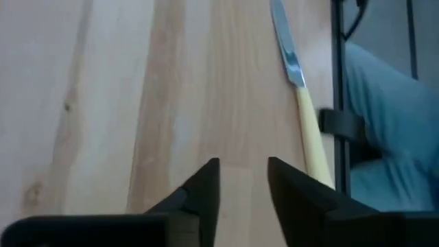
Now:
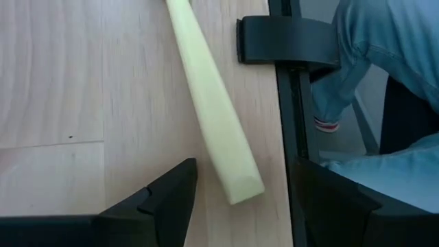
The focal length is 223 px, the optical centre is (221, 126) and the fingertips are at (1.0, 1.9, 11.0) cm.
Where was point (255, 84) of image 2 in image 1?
[325, 142]
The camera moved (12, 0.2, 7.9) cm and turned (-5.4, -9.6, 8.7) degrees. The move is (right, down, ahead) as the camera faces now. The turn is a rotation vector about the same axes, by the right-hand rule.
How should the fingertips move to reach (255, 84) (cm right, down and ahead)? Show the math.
Match in image 1: (325, 142)
Lens distortion: small
Corrected for the turn = (325, 142) rotated by (5.4, 9.6, -8.7) degrees = (375, 101)
Shift in x = 375 - 255 = 120 px
Pixels from centre = 375 - 221 = 154 px
Depth = (focal length * move right - pixels from centre * move ahead) / shift = (223 * 12 - 154 * 7.9) / 120 = (2676 - 1216.6) / 120 = 1459.4 / 120 = 12.2 cm
Right of the camera = (x - centre x) * depth / focal length = (255 - 221) * 12.2 / 223 = 1.9 cm
Down from the camera = (y - centre y) * depth / focal length = (84 - 126) * 12.2 / 223 = -2.3 cm
From the fingertips = (right, down, depth) - fingertips = (1.9, -2.3, 12.2) - (1.0, 1.9, 11.0) = (0.9, -4.2, 1.2) cm
Between the fingers? no
